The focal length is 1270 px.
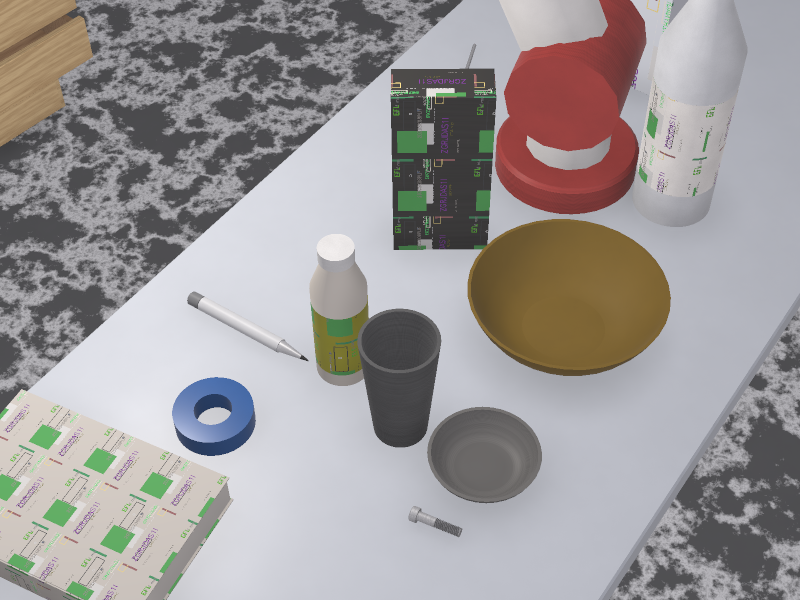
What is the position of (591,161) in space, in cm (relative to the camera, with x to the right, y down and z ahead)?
(18.5, -13.4, 122.3)

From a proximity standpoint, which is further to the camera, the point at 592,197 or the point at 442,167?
the point at 592,197

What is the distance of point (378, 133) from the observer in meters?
1.315

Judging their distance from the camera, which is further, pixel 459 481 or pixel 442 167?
pixel 442 167

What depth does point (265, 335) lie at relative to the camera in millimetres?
1119

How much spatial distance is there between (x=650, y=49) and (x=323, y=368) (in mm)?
506

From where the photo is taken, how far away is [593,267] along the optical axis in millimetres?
1159

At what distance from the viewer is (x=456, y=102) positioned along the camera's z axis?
1.069 m

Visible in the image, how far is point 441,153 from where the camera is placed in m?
1.112

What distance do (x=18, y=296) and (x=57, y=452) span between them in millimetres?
1032

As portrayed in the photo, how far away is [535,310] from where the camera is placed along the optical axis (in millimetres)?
1147

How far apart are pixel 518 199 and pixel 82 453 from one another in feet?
1.600

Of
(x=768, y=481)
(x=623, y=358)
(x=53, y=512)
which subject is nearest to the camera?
(x=53, y=512)

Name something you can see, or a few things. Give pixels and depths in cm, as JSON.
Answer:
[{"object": "marker", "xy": [242, 325], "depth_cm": 112.8}]

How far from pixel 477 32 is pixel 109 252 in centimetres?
86.3

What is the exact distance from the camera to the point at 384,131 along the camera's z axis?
51.85 inches

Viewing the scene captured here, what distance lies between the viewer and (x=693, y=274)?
1.180 m

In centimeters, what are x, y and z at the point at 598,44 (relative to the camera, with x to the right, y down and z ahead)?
(17.6, -22.7, 112.7)
